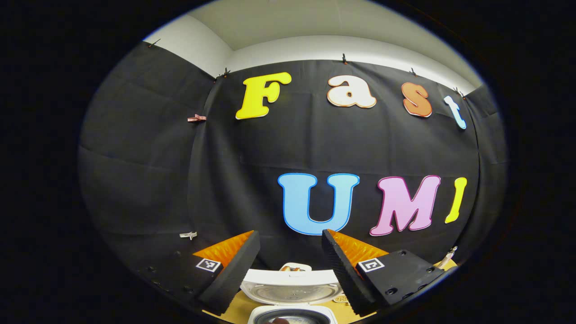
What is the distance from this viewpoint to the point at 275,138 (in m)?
0.640

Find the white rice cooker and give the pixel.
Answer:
(292, 310)

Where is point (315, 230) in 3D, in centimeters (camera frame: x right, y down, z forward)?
(11.4, 31.1, 54.0)

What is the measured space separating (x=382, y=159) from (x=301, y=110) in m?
0.443

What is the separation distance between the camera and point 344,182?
1.786 ft

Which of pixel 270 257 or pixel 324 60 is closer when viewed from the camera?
pixel 270 257

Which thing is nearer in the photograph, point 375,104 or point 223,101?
point 375,104

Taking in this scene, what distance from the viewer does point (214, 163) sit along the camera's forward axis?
2.206 feet

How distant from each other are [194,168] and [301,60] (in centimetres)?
96.4

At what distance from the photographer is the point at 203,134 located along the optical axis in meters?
0.703

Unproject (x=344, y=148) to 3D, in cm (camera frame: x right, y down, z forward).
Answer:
(22.9, -8.0, 56.1)

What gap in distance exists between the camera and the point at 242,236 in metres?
0.121

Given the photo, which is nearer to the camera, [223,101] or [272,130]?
[272,130]

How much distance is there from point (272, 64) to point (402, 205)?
1157 mm

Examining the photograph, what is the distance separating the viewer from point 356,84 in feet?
1.854

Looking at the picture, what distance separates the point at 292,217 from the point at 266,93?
0.713m

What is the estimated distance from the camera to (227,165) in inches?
25.89

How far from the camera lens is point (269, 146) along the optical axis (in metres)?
0.641
